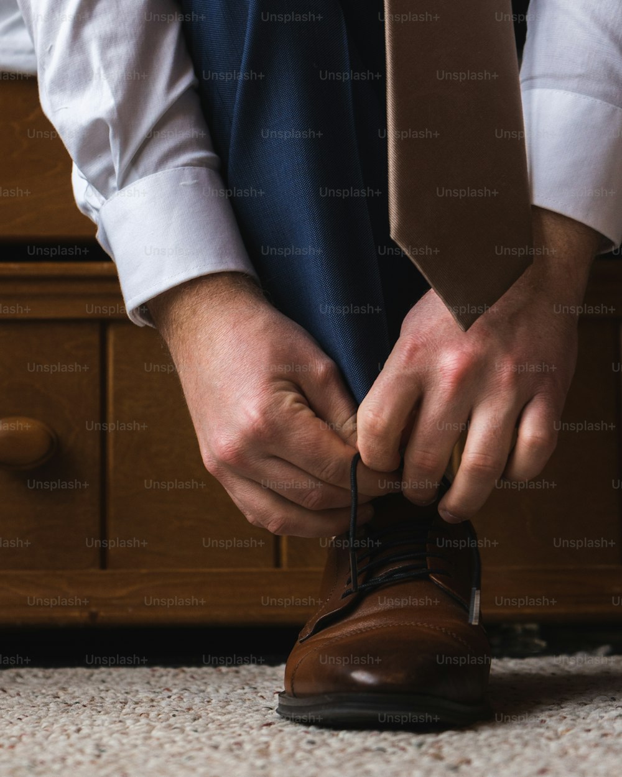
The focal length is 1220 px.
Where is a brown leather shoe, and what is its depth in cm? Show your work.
Position in the image: (394, 626)
Opposite edges: (357, 724), (445, 484)
Apparent size = sqrt((445 - 357)^2 + (724 - 484)^2) = 256 px
Real size ≈ 12.9 cm
Distance from the camera = focal length * real size / apparent size = 1220 * 12.9 / 256 = 61.5 cm
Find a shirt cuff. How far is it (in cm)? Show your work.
Position in the image: (170, 234)
Opposite edges: (117, 266), (227, 199)
Apparent size = sqrt((227 - 117)^2 + (266 - 199)^2) = 129 px
Real size ≈ 7.3 cm
Distance from the camera = focal length * real size / apparent size = 1220 * 7.3 / 129 = 69.0 cm
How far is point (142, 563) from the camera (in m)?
0.869
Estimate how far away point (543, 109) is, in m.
0.683
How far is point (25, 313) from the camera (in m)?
0.872
